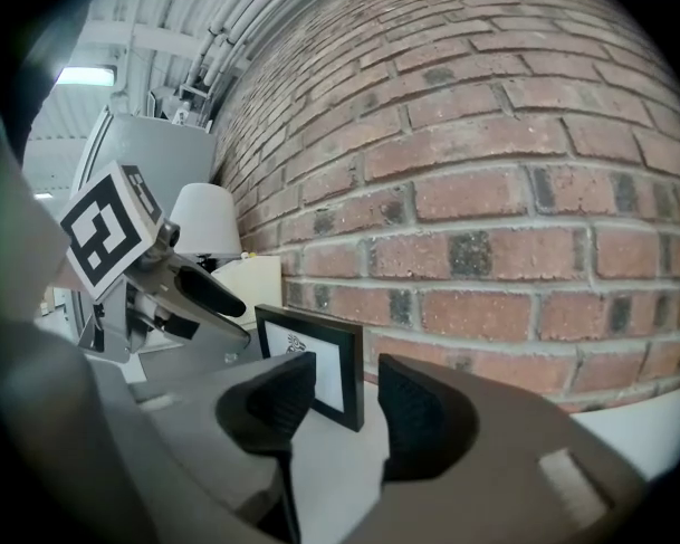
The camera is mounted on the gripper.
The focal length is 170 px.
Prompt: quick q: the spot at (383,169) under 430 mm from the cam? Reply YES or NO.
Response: YES.

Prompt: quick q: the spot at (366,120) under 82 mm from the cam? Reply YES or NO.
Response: NO.

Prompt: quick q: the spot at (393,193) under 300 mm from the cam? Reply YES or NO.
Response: YES.

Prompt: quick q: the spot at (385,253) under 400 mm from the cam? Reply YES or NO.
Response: YES.

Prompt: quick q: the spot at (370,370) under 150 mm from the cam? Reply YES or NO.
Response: NO.

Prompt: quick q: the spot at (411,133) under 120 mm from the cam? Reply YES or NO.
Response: NO.

